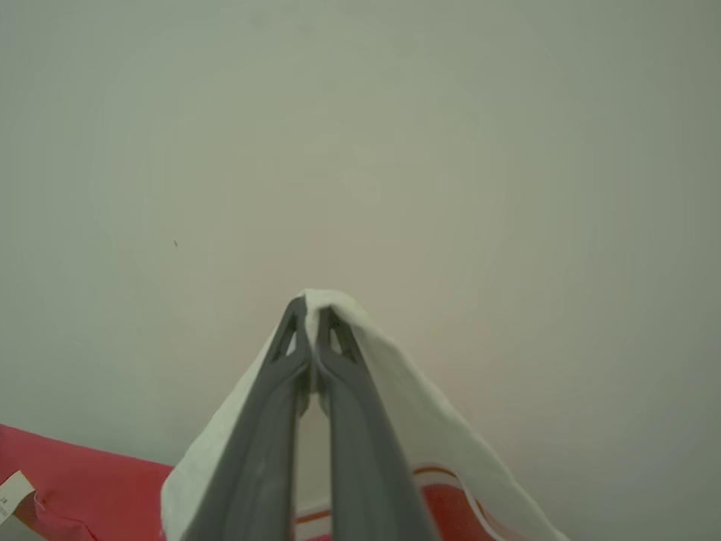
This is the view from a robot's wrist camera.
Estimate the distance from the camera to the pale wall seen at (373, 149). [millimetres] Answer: Along the camera's viewing axis, the pale wall seen at (373, 149) is 345 millimetres out.
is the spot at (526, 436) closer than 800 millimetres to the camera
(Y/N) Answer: Y
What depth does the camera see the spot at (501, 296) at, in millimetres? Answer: From the lens, the spot at (501, 296) is about 334 millimetres away.
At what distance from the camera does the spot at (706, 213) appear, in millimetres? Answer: The distance between the lens and the spot at (706, 213) is 280 millimetres.
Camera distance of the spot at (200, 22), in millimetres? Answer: The spot at (200, 22) sits 360 millimetres from the camera.
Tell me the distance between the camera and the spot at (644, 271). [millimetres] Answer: In this image, the depth of the spot at (644, 271) is roughly 298 millimetres.
